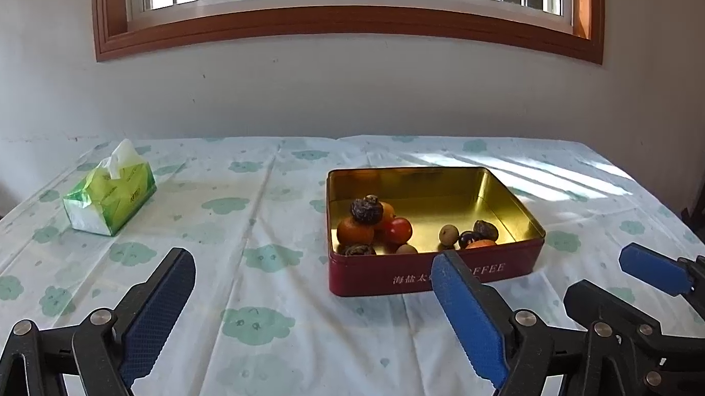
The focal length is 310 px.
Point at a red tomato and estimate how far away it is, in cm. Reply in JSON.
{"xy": [397, 231], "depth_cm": 33.8}
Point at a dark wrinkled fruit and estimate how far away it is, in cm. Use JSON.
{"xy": [366, 210], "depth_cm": 32.6}
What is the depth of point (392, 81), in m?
0.73
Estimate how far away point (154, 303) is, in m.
0.08
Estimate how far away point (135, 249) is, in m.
0.34
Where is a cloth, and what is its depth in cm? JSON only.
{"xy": [278, 378], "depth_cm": 20.0}
